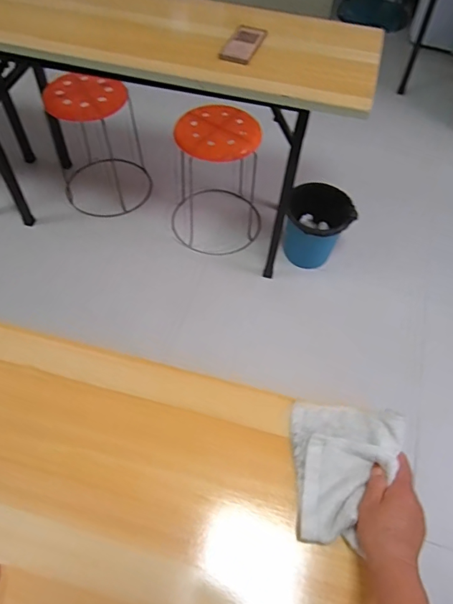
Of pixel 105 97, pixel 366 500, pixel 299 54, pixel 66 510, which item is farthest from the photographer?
pixel 105 97

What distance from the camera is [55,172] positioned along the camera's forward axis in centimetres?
222.0

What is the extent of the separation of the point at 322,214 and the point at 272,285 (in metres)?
0.35

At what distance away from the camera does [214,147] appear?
1.44 meters

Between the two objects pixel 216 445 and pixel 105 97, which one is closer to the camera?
pixel 216 445

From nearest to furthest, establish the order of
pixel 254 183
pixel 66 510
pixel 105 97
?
pixel 66 510 < pixel 105 97 < pixel 254 183

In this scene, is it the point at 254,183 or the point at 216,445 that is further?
the point at 254,183

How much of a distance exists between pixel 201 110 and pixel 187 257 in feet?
1.85

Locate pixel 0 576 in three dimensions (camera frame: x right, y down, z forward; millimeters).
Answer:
(-237, 288, 458)

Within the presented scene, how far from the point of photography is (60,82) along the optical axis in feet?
5.26

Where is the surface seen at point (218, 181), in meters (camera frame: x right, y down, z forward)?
(-0.034, -0.489, 1.774)

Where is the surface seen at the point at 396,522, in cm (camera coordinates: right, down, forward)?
(17.6, 22.8, 45.2)

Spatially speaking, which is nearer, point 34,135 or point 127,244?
point 127,244

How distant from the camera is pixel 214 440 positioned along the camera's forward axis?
0.57 m

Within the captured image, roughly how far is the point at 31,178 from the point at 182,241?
972 mm

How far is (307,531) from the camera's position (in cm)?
47.7

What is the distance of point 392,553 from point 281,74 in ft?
3.50

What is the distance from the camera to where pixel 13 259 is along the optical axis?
191.9 cm

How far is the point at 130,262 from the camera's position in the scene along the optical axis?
1900 millimetres

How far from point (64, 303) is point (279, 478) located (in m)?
1.59

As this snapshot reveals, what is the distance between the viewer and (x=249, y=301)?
1.77m

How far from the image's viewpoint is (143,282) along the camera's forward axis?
1876mm

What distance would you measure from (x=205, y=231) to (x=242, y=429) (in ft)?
4.39
